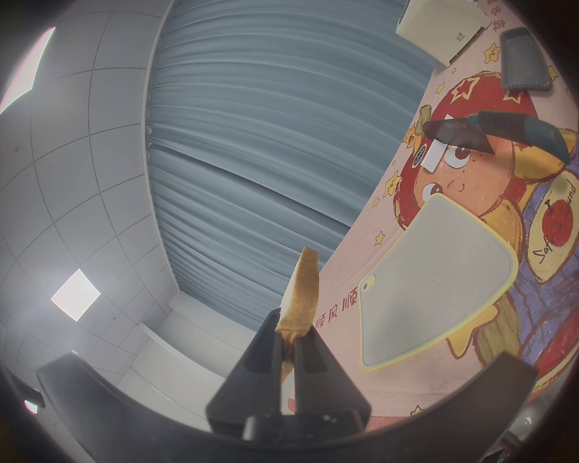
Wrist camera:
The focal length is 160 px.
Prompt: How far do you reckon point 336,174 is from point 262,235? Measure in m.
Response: Approximately 0.82 m.

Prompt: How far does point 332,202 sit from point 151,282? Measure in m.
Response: They're about 3.19 m apart.

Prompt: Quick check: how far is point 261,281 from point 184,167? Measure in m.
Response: Estimated: 1.48 m.

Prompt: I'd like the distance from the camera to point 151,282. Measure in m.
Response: Somewhere near 2.17 m.

